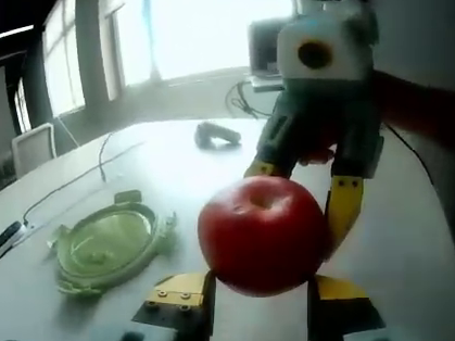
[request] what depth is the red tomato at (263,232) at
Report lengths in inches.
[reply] 3.7 in
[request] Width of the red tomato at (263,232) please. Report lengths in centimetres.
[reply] 6.0 cm
